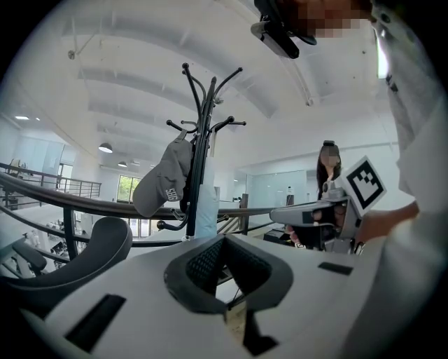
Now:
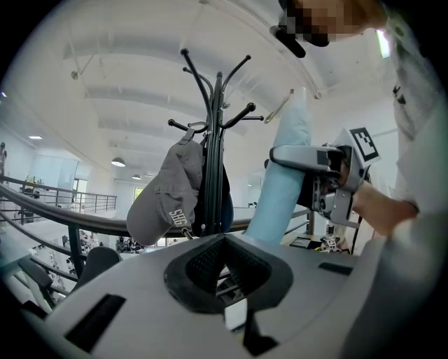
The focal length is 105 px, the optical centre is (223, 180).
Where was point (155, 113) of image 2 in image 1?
[148, 100]
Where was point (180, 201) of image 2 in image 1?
[174, 182]
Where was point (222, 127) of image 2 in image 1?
[208, 131]
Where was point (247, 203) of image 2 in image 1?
[232, 198]
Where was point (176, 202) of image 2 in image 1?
[171, 183]
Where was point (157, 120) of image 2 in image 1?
[150, 107]
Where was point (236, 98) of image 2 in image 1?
[230, 95]
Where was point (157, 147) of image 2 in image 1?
[146, 135]
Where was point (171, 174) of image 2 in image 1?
[168, 164]
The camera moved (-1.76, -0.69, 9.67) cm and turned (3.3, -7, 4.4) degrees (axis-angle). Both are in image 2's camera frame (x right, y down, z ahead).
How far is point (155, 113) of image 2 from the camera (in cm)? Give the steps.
In image 1: (148, 100)
Lens distortion: too large to triangulate
Estimated depth ~ 264.3 cm
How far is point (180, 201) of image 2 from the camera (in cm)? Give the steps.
In image 1: (174, 182)
Lens distortion: small
Without the rotation = (174, 182) rotated by (-3.3, 7, -4.4) degrees = (189, 191)
Disparity in y = 191 - 201 = -10 px
Pixels from centre = 191 - 180 = 11 px
Depth = (focal length * move down - pixels from centre * move ahead) / disparity = (105 * (-0.69) - 11 * 9.67) / (-10) = (-72.45 - 106.37) / (-10) = -178.82 / (-10) = 17.9 cm
